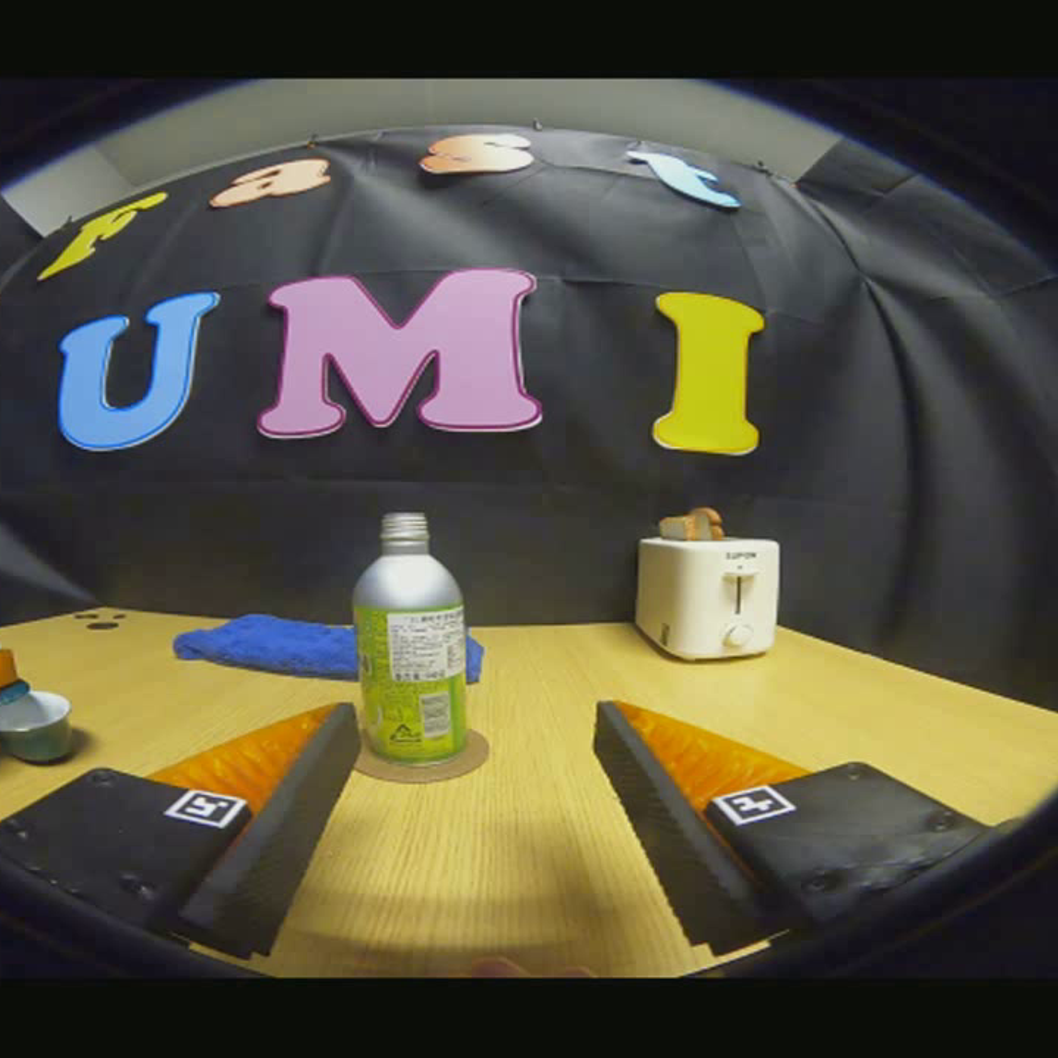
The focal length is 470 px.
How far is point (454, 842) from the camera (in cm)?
18.6
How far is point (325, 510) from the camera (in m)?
0.588
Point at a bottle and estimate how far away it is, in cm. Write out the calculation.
Location: (410, 638)
Edge pixels: (354, 643), (467, 636)
Size in the image = sqrt((467 - 354)^2 + (643 - 636)^2) = 113 px
Real size ≈ 6.6 cm
Distance from the camera = focal length * real size / size in the image = 470 * 6.6 / 113 = 27.5 cm
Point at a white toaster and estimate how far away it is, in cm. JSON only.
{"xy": [707, 595], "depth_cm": 45.0}
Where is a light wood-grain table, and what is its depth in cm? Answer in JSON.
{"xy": [501, 866], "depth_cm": 16.7}
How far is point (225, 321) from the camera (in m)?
0.530
